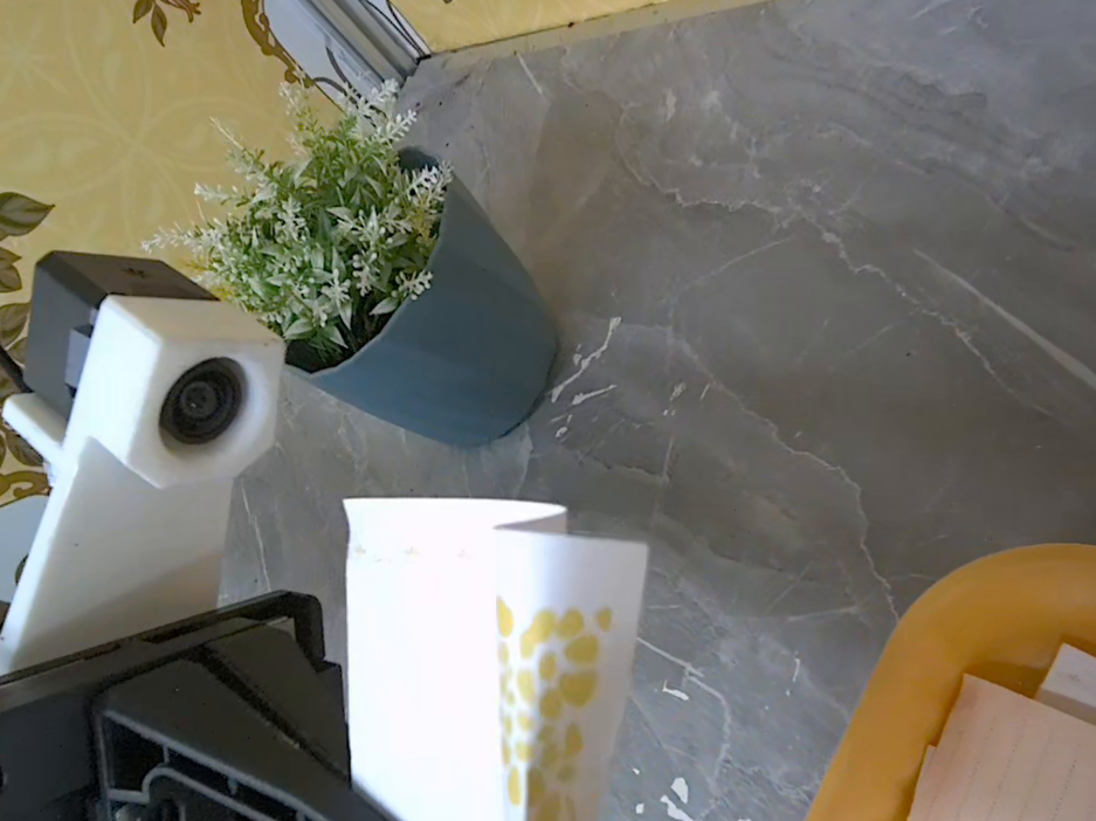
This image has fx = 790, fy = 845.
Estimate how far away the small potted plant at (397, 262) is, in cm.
38.9
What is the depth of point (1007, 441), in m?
0.316
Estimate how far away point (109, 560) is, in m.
0.157
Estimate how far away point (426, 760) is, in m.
0.129
